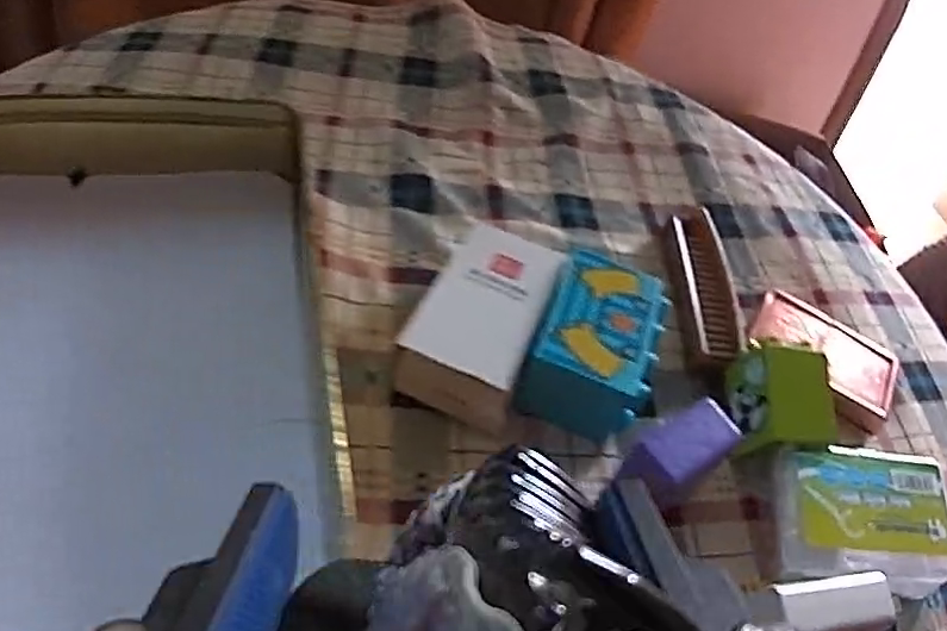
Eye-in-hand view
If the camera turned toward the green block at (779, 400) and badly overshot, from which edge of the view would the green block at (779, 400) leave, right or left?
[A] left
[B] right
A
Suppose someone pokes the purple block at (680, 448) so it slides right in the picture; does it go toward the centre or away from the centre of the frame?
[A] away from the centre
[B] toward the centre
A
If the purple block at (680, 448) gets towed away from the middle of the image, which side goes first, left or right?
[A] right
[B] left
A
